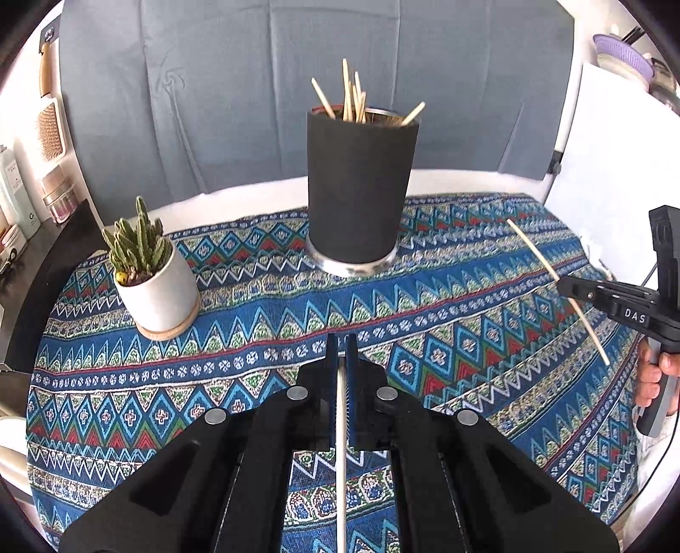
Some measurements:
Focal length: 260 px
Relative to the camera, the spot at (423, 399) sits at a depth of 191 millimetres.
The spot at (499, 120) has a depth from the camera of 437 millimetres.
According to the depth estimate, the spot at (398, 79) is 344 millimetres from the camera.
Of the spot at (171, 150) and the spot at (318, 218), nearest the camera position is the spot at (318, 218).
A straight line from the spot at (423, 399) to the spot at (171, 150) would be 482 millimetres long.
